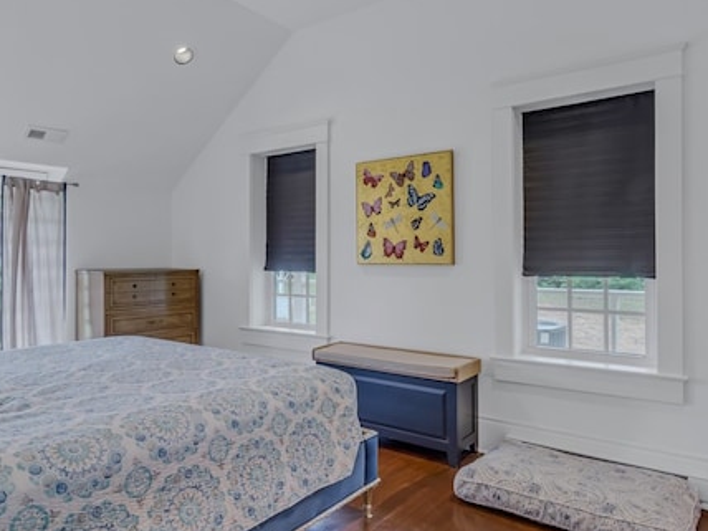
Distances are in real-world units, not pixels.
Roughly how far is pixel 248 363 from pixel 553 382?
1705 mm

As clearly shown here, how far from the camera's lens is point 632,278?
295 centimetres

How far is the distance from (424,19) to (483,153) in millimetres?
993

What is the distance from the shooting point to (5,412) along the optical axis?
5.52ft

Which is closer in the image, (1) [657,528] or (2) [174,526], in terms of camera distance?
(2) [174,526]

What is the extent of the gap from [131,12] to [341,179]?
173 centimetres

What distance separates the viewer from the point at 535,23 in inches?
123

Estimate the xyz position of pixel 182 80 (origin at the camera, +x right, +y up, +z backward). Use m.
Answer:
(-1.31, 1.41, -4.02)

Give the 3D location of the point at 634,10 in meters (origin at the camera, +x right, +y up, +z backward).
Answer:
(1.41, 1.29, -2.82)

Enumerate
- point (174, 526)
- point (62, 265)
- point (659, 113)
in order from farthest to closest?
point (62, 265), point (659, 113), point (174, 526)

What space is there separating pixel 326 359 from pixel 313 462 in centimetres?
146

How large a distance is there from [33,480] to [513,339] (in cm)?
257

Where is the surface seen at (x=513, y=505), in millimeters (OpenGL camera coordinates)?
(722, -1095, -2528)

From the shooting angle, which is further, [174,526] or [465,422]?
[465,422]

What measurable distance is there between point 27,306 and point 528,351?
12.2 ft

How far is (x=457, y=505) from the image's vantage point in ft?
8.71

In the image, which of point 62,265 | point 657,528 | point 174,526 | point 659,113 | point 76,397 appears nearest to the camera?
point 174,526

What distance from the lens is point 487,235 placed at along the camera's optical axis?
329cm

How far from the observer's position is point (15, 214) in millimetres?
4061

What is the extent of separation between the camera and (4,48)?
121 inches

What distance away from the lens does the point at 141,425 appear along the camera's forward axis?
5.23 ft

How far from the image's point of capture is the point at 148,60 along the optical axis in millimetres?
3683

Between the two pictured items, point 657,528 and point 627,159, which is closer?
point 657,528
